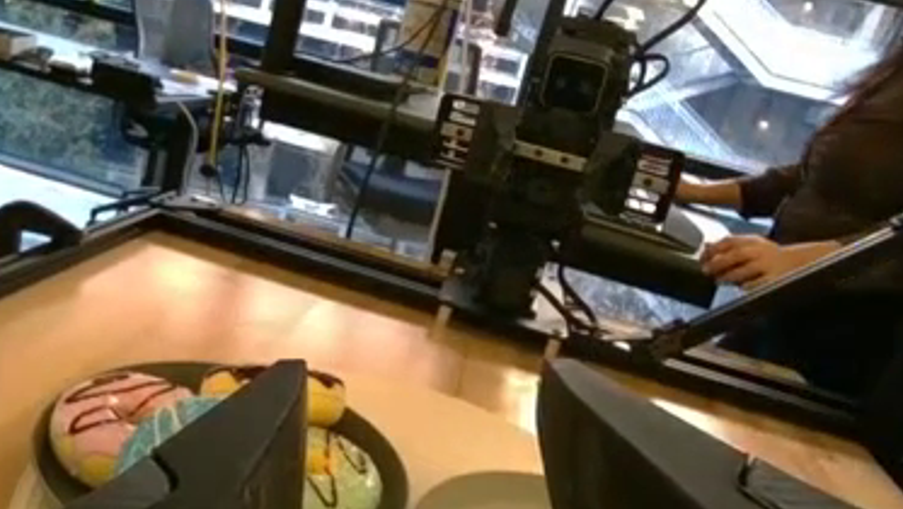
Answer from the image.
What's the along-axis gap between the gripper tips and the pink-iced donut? 10.2 inches
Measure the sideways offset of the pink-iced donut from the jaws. left: 5.6 inches
